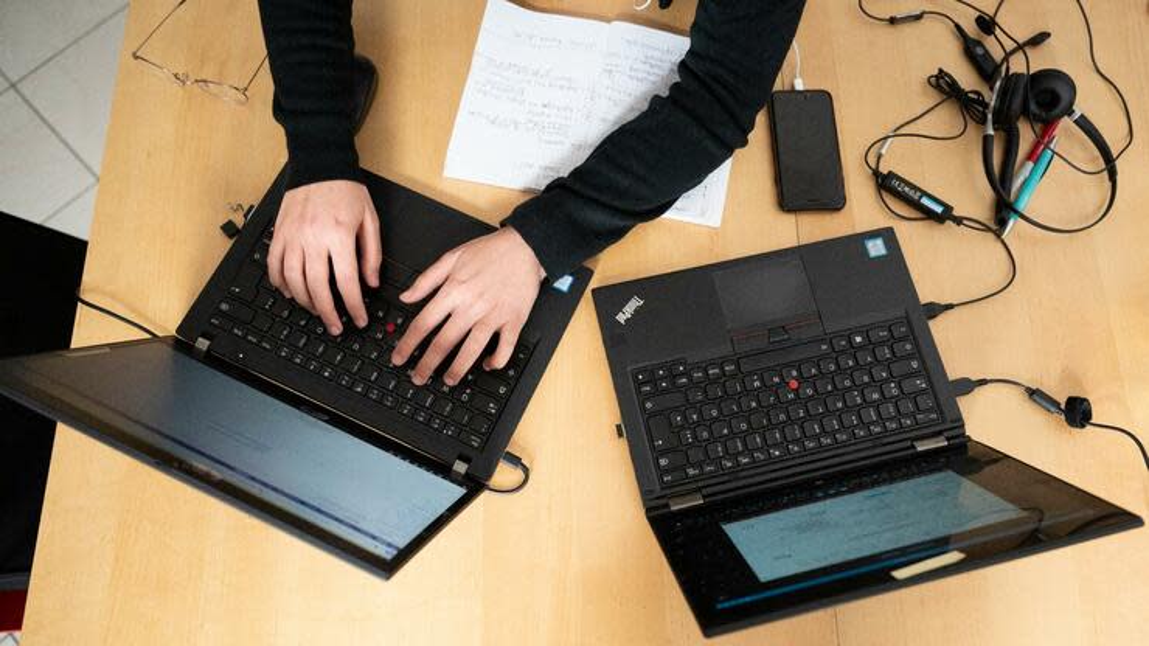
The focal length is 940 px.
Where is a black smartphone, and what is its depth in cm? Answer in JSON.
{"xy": [806, 151], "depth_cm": 101.3}
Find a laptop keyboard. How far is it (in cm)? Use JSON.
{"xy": [365, 351], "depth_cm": 92.9}
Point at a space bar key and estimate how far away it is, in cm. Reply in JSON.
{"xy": [783, 356], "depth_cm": 94.3}
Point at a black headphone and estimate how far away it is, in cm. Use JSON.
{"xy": [1033, 106], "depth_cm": 101.1}
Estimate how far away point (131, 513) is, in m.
0.928
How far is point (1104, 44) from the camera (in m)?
1.057
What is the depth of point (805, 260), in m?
0.974
